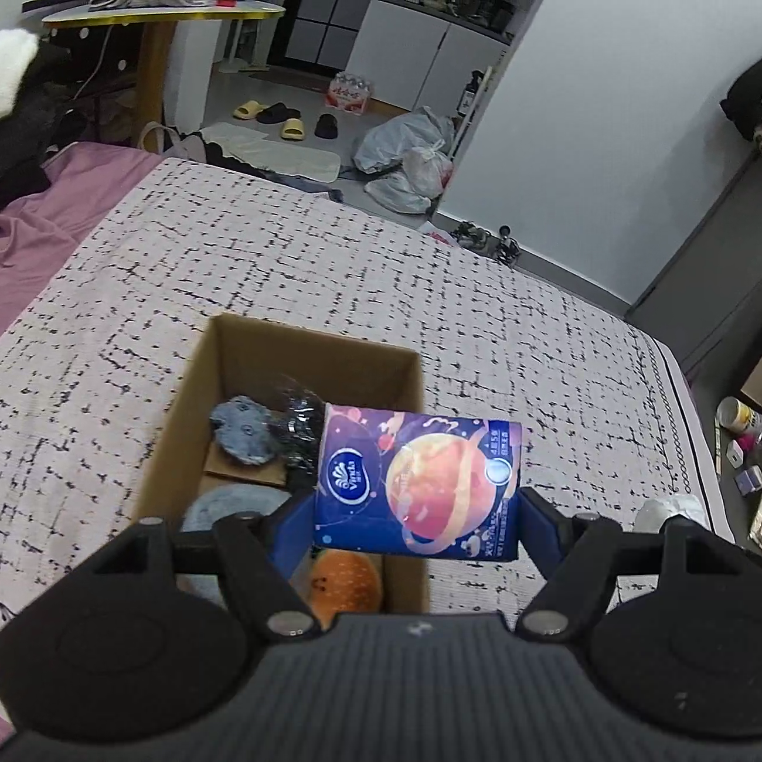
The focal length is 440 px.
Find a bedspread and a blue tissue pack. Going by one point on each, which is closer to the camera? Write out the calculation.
Bedspread: pixel (61, 411), depth ≈ 25.8 cm
Blue tissue pack: pixel (402, 482), depth ≈ 14.0 cm
Compare the depths: 14.0 < 25.8
Answer: blue tissue pack
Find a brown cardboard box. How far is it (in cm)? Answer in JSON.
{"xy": [240, 356], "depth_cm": 30.4}
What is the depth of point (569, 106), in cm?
114.3
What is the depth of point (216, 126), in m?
1.54
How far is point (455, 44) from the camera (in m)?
1.88
